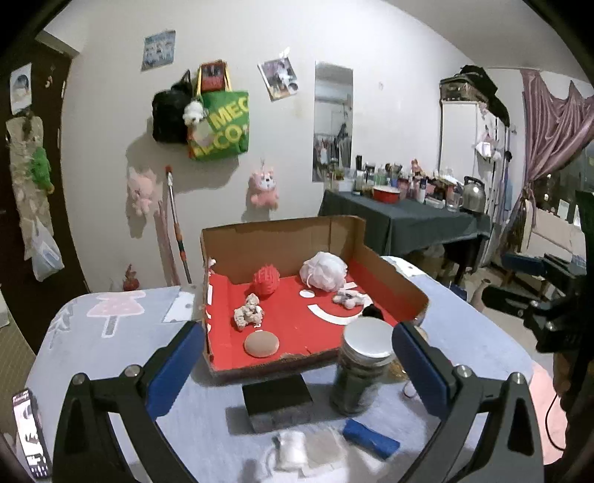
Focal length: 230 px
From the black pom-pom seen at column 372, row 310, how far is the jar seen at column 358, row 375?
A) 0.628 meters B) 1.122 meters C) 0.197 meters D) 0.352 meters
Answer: C
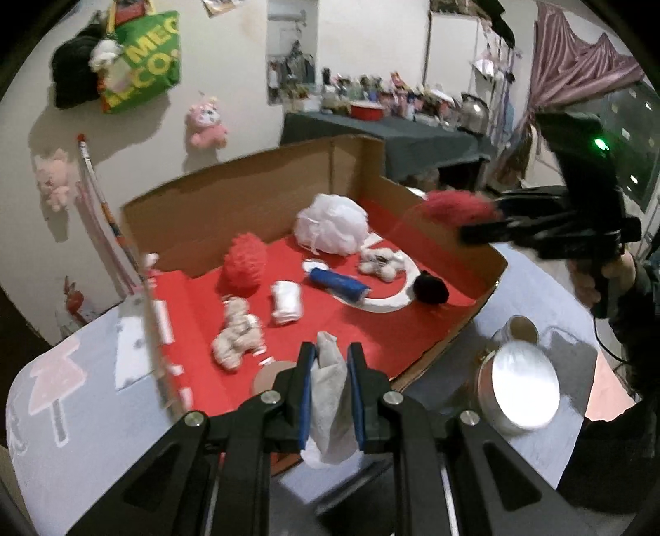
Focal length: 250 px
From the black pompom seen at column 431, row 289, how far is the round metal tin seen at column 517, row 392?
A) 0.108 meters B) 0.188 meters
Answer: B
